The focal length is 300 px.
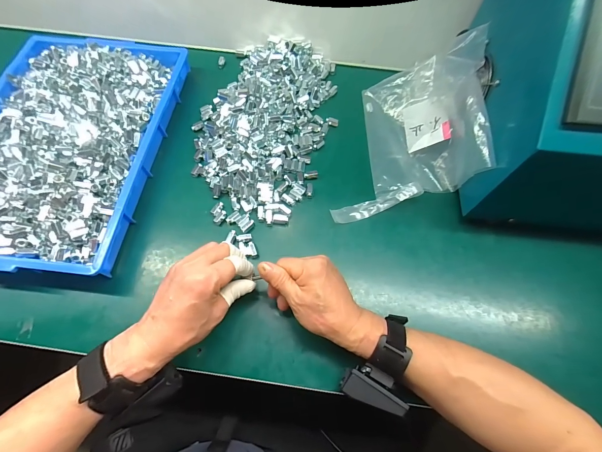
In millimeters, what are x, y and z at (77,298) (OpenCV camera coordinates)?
(-290, 94, 389)

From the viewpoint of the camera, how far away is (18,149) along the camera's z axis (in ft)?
1.362

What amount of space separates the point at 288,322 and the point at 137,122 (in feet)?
1.227

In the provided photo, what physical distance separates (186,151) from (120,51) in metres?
0.228

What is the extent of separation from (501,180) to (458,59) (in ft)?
0.575

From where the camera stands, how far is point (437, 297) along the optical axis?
1.313 feet

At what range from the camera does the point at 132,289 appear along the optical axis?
0.406 metres

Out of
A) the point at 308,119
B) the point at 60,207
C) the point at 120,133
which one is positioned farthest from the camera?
the point at 308,119

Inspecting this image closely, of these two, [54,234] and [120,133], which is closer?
[54,234]

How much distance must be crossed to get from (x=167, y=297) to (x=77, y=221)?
196mm

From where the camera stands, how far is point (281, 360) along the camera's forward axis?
0.363m

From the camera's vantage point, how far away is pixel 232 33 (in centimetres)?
58.4

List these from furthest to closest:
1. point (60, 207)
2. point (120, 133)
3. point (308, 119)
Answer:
point (308, 119) > point (120, 133) > point (60, 207)

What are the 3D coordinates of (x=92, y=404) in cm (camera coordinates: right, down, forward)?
(-18.7, 16.0, 26.8)

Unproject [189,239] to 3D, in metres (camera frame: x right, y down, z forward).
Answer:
(-0.161, 0.019, 0.431)

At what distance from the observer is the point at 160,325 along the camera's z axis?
29.3 cm

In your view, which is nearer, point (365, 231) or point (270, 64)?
point (365, 231)

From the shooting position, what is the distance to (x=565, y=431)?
0.864 ft

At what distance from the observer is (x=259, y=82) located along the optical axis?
52.6 centimetres

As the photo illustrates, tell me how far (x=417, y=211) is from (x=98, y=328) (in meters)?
0.470

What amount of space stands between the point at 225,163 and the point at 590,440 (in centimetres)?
51.0

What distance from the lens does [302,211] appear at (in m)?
0.449
